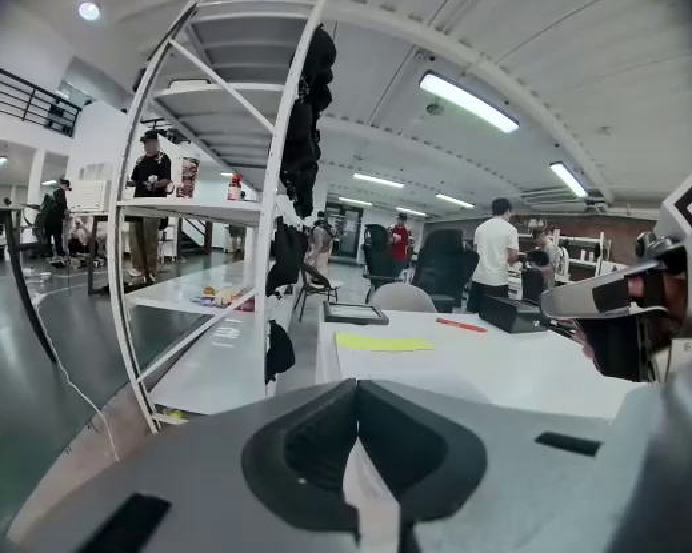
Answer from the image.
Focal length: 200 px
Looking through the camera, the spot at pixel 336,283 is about 2.33m away.
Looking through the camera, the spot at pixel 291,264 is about 0.62m away.
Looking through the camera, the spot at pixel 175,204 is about 0.49m away.
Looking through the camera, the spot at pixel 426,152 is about 3.07m away.
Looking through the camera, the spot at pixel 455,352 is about 0.33m away.
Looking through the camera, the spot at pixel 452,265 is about 1.20m away.
